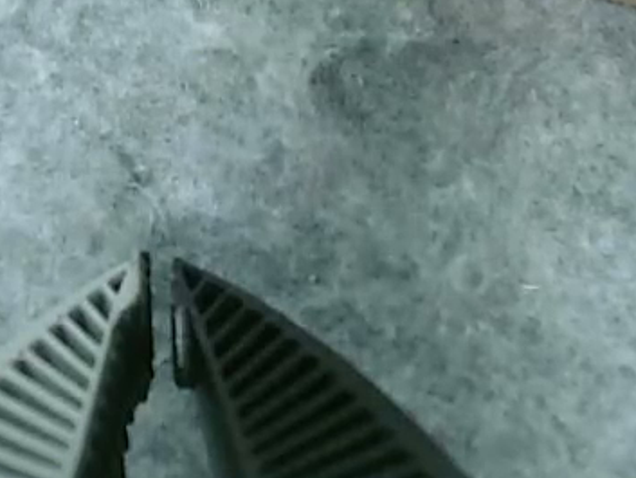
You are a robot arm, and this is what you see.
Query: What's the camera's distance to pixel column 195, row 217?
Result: Around 15.4 centimeters.
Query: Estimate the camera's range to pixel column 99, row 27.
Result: Around 15.6 centimeters.
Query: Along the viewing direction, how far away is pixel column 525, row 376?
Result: Around 16.4 centimeters.
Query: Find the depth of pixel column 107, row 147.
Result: Around 15.3 centimeters.
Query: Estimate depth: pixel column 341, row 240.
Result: Around 16.0 centimeters.
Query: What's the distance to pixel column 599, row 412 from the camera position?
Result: Around 16.6 centimeters.
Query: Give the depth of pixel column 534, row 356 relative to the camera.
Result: Around 16.5 centimeters.
